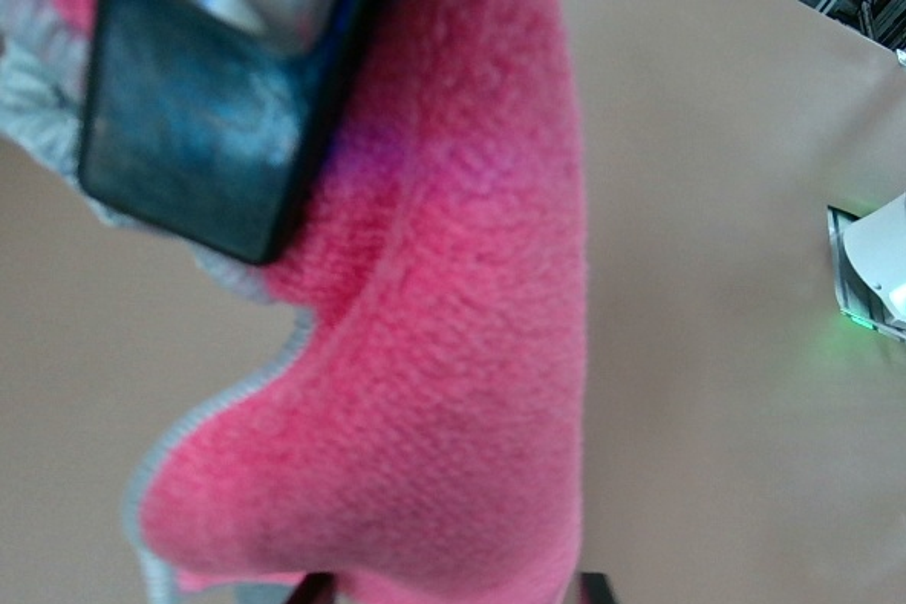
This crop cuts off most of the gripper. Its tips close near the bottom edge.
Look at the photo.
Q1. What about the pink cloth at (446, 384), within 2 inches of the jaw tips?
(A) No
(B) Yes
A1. (A) No

